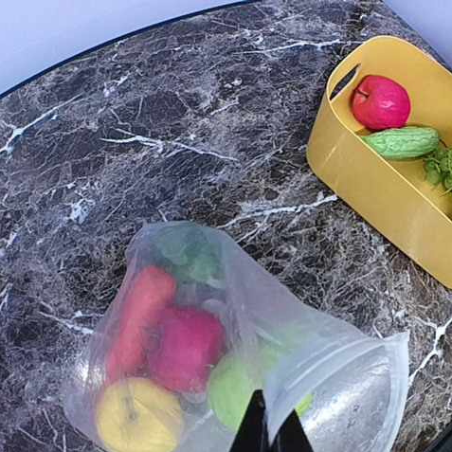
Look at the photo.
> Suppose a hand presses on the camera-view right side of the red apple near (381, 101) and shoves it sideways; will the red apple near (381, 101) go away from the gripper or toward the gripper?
toward the gripper
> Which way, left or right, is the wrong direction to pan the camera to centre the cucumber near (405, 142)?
left
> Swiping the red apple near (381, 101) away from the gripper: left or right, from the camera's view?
right
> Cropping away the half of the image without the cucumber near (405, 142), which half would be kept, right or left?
right
